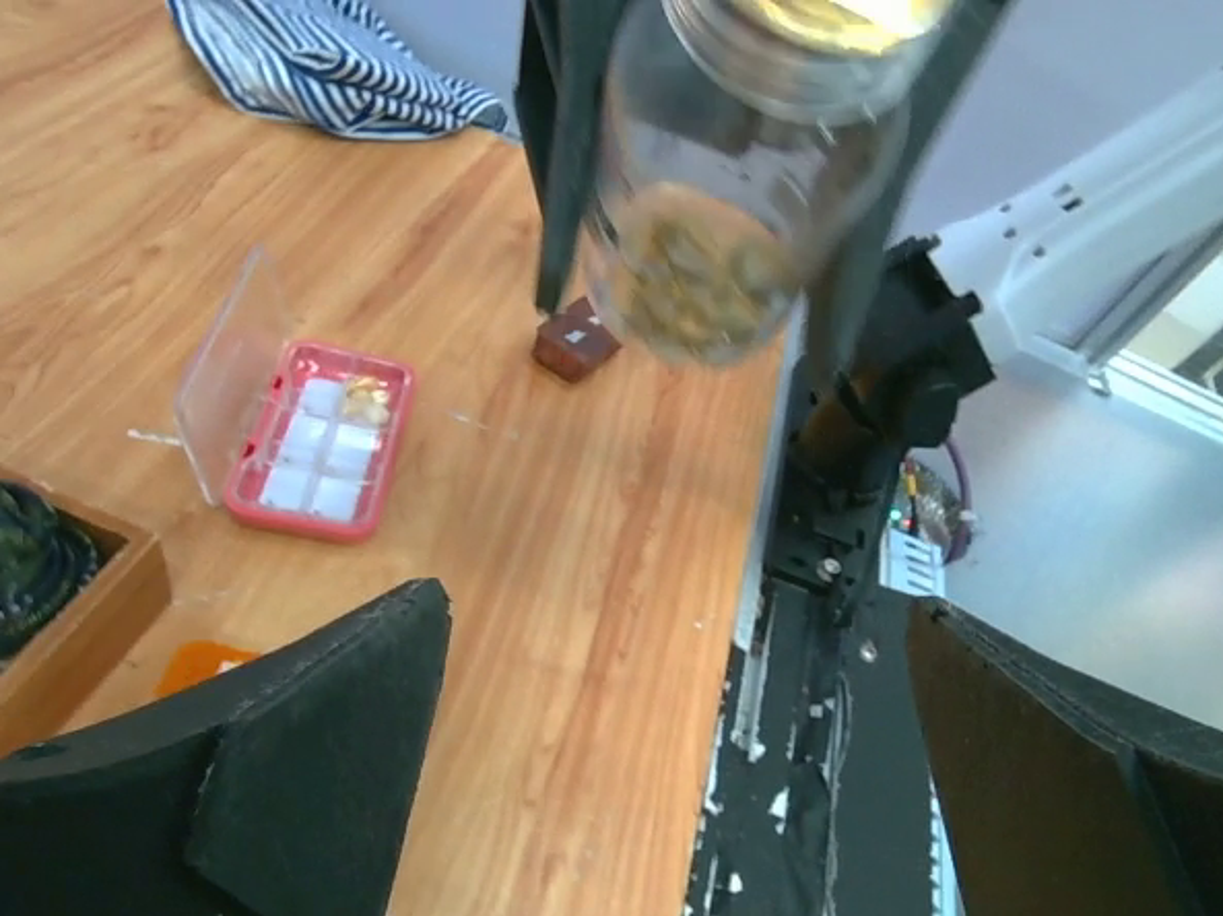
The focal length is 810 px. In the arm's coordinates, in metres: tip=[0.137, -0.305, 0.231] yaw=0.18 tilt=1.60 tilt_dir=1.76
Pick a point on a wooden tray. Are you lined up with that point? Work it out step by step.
Wooden tray: at (89, 638)
Going straight down, the gripper lands at: (491, 907)
Gap right in the picture ≈ -0.160 m
Gap up in the picture ≈ 0.061 m
Picture right, in the arm's axes = (cos(yaw), sin(yaw)) = (cos(0.18), sin(0.18)) = (0.984, 0.179)
Picture up, in the arm's axes = (-sin(yaw), cos(yaw)) = (-0.179, 0.984)
Move = gap right · picture right + gap up · picture up = -0.160 · (0.984, 0.179) + 0.061 · (-0.179, 0.984) = (-0.168, 0.031) m
Target = tip + move = (0.137, -0.305) + (-0.168, 0.031) = (-0.031, -0.274) m
Length of the move = √((-0.168)² + 0.031²) = 0.171 m
Lined up (within 0.02 m)? 0.171 ≥ 0.02, so no
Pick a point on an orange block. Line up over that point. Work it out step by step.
Orange block: at (203, 659)
Going straight down, the gripper lands at: (491, 907)
Gap right in the picture ≈ -0.125 m
Gap up in the picture ≈ 0.065 m
Picture right, in the arm's axes = (cos(yaw), sin(yaw)) = (cos(0.18), sin(0.18)) = (0.984, 0.179)
Picture up, in the arm's axes = (-sin(yaw), cos(yaw)) = (-0.179, 0.984)
Move = gap right · picture right + gap up · picture up = -0.125 · (0.984, 0.179) + 0.065 · (-0.179, 0.984) = (-0.135, 0.042) m
Target = tip + move = (0.137, -0.305) + (-0.135, 0.042) = (0.002, -0.263) m
Length of the move = √((-0.135)² + 0.042²) = 0.141 m
Lined up to begin with (within 0.02 m)? 0.141 ≥ 0.02, so no
